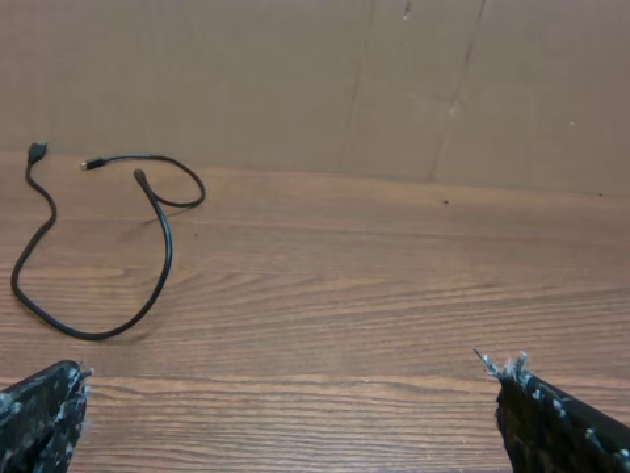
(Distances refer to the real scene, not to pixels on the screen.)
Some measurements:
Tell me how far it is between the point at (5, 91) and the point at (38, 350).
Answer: 40.2 cm or so.
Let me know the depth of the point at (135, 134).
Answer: Close to 57.1 cm.
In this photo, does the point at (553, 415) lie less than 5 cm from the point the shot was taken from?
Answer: No.
